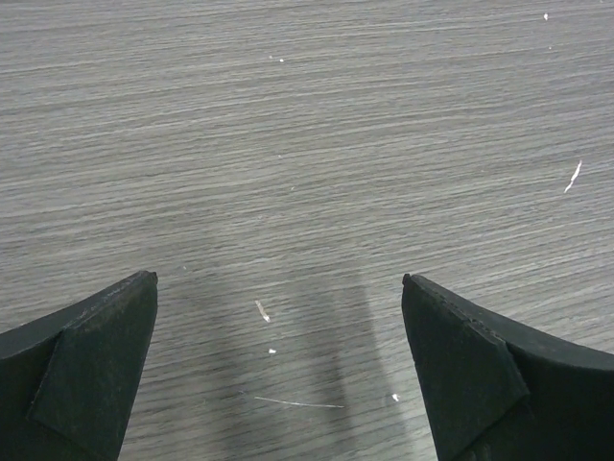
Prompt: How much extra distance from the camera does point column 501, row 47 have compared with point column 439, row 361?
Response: The difference in camera distance, point column 501, row 47 minus point column 439, row 361, is 154 mm.

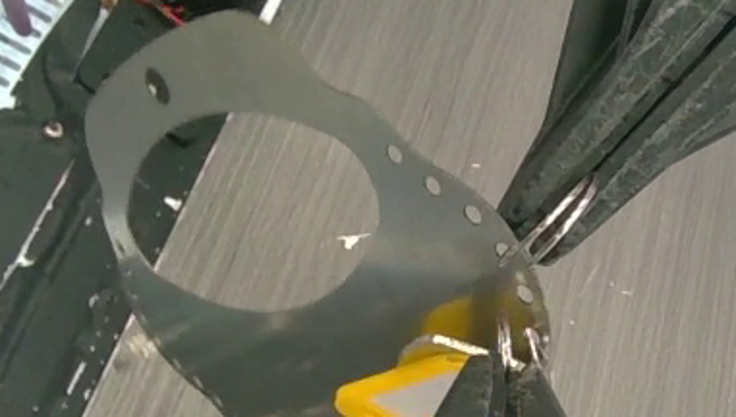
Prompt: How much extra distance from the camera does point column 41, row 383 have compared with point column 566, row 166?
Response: The difference in camera distance, point column 41, row 383 minus point column 566, row 166, is 296 mm.

